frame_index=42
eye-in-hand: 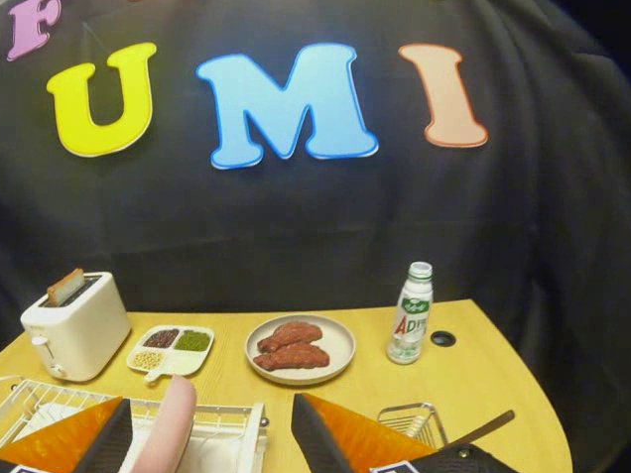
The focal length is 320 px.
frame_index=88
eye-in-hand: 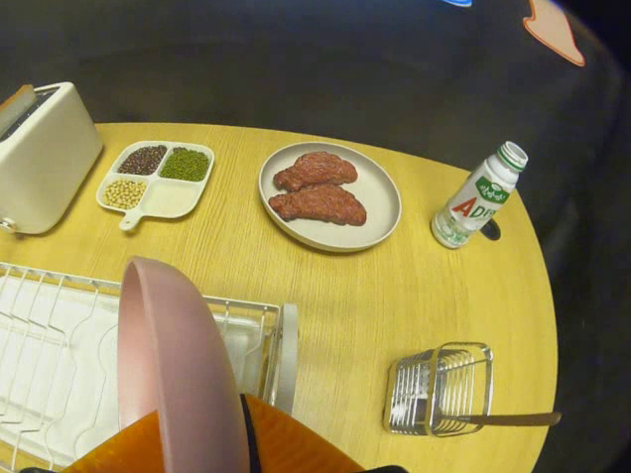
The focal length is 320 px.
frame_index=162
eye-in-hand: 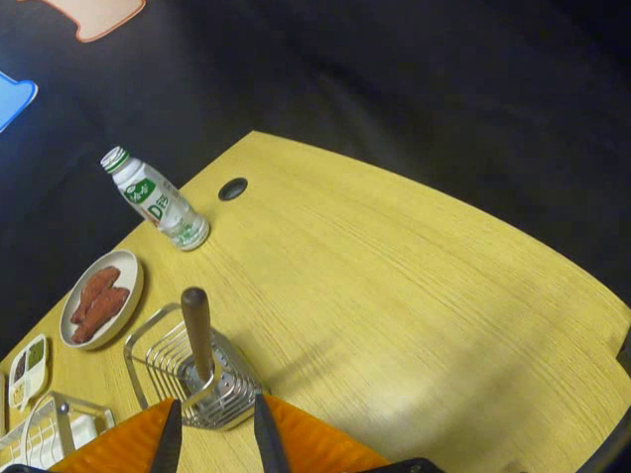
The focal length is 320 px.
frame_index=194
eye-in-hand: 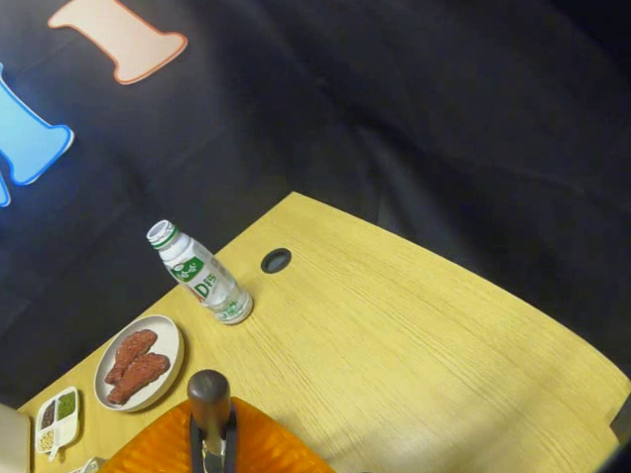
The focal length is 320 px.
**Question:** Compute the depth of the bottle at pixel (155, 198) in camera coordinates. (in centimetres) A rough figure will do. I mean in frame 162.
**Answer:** 36

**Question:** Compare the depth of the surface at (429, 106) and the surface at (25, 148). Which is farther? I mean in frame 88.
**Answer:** surface at (429, 106)

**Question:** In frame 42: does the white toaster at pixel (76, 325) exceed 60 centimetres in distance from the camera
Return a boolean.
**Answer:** False

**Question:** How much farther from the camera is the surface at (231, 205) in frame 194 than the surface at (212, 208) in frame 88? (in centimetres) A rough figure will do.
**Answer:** 23

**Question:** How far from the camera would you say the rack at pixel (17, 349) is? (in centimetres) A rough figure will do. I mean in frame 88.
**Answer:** 23

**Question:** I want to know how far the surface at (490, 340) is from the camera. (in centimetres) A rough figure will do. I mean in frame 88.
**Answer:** 37

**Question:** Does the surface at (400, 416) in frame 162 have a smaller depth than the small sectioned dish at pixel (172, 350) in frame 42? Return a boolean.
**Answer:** True

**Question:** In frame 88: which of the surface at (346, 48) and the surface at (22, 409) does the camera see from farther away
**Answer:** surface at (346, 48)

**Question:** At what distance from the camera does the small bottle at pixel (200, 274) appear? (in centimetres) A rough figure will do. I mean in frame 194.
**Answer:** 37

